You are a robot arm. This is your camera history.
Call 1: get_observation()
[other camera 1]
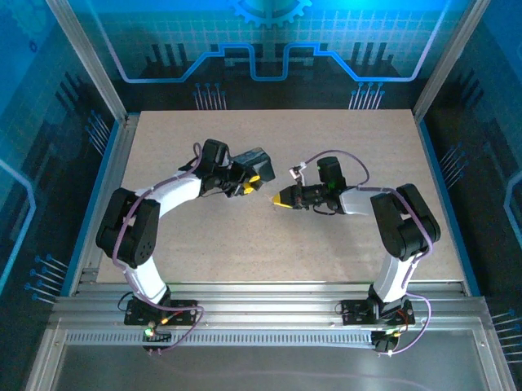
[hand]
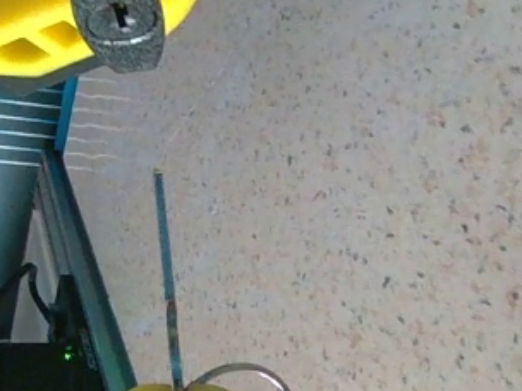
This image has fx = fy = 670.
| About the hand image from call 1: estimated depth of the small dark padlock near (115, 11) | 9.6 centimeters. |
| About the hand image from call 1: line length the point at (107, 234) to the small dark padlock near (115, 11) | 41.1 centimeters. |
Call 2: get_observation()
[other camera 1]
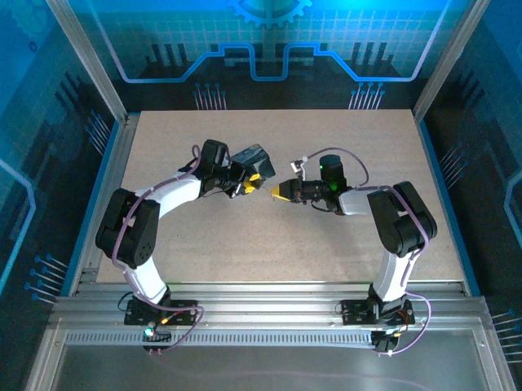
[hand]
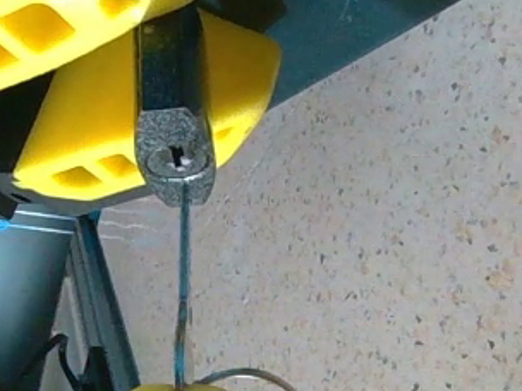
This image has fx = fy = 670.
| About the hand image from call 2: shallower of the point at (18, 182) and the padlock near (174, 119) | The padlock near (174, 119). |
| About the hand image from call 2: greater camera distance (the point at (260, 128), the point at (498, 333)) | The point at (260, 128). |
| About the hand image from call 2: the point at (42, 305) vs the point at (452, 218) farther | The point at (42, 305). |
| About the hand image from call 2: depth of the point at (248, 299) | 33.9 centimeters. |
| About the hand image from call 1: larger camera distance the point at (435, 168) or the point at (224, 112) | The point at (224, 112). |
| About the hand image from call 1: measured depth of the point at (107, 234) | 49.2 centimeters. |
